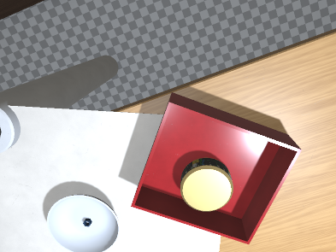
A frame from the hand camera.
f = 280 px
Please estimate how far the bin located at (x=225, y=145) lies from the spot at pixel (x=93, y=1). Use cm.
About 82.4 centimeters
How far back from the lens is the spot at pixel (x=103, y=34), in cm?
About 105.8 centimeters
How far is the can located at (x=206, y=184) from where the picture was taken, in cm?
About 44.4 centimeters
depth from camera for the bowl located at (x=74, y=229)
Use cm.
About 53.4 centimeters
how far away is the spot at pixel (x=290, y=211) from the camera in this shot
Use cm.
About 49.4 centimeters
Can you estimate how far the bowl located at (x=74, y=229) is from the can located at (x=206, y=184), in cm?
About 26.7 centimeters
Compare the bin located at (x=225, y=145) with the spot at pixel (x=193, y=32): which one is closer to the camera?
The bin located at (x=225, y=145)
